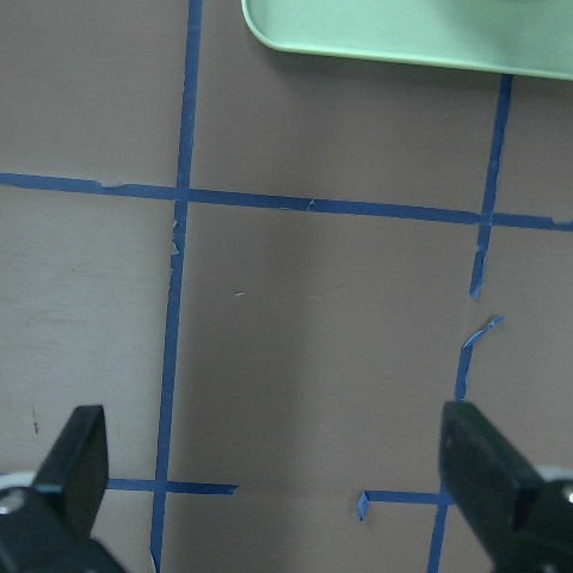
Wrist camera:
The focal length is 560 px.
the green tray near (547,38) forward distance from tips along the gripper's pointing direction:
12.0 inches
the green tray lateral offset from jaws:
8.6 inches right
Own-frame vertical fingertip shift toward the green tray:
up
